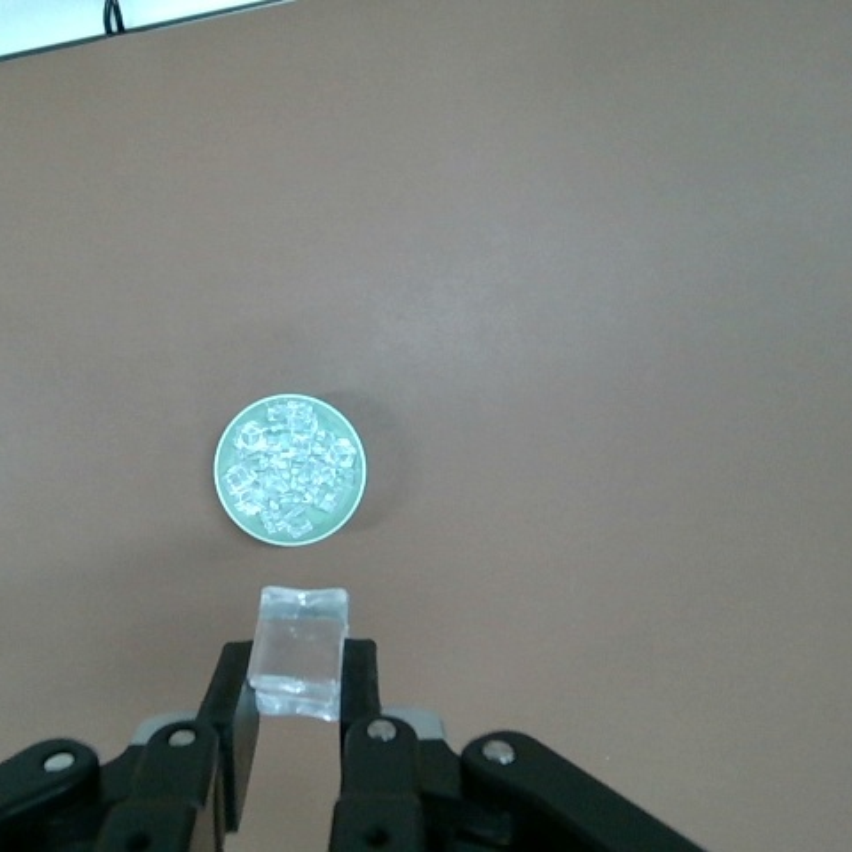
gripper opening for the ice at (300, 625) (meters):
0.019
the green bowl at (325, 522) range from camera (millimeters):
618
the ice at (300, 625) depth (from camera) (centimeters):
15.7
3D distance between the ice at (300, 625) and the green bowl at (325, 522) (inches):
18.2
